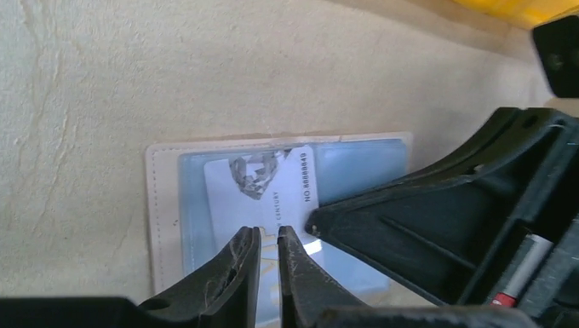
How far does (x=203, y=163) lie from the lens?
0.555ft

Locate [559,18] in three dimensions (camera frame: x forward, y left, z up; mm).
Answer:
(176, -129, 70)

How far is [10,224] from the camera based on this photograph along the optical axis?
0.137 metres

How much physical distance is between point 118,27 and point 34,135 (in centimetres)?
5.2

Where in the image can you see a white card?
(266, 187)

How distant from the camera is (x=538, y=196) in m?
0.156

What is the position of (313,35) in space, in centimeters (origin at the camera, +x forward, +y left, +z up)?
(18.6, -1.2, 6.5)

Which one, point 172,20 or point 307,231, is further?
point 307,231

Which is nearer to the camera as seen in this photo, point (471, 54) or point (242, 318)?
point (242, 318)

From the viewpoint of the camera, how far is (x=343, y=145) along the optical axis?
20.2cm

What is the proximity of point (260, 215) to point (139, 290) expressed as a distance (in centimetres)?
6.6

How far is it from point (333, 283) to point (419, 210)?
104mm

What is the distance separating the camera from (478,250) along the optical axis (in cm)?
16.7

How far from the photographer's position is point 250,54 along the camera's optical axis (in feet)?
0.562

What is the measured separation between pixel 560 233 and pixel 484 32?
156mm

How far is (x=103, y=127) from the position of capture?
0.146 m

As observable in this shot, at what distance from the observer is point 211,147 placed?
0.170m

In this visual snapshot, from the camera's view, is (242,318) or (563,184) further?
(563,184)
